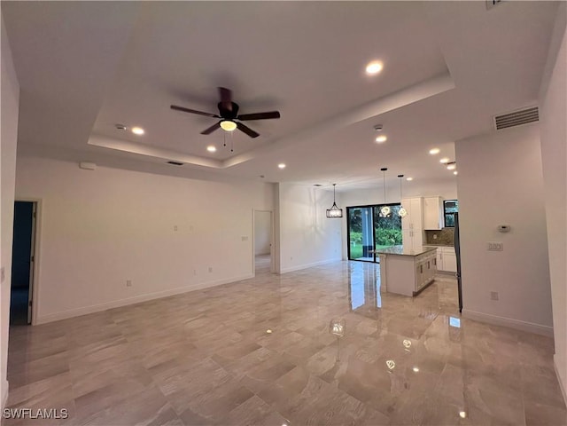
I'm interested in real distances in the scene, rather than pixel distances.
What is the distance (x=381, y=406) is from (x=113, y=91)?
4.17 meters

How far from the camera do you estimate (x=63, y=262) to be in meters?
4.20

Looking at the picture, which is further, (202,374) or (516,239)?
(516,239)

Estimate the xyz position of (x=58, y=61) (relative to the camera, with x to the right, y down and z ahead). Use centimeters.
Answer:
(-187, -125, 201)

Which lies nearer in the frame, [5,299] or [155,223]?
[5,299]

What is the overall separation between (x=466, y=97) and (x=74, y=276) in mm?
6399

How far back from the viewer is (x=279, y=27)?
1.92 m

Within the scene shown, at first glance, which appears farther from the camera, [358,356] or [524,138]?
[524,138]

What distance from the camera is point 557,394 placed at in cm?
216

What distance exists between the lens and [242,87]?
108 inches

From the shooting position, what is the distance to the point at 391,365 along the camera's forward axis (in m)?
2.61

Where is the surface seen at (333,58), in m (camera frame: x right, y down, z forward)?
(0.47, -1.45, 2.27)

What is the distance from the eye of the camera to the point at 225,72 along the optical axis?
8.11ft

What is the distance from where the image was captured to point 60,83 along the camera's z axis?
7.56 feet

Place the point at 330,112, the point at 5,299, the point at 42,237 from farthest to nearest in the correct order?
the point at 42,237, the point at 330,112, the point at 5,299

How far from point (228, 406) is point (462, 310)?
3922 millimetres

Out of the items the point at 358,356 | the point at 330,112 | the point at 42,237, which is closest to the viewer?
the point at 358,356

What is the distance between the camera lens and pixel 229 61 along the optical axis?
91.0 inches

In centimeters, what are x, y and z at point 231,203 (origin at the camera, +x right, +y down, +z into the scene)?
(-145, -26, 676)

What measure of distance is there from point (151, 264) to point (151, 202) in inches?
52.2

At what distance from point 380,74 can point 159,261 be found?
17.4ft

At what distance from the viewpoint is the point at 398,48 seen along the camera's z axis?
2.14m

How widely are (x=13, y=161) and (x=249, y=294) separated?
4330mm
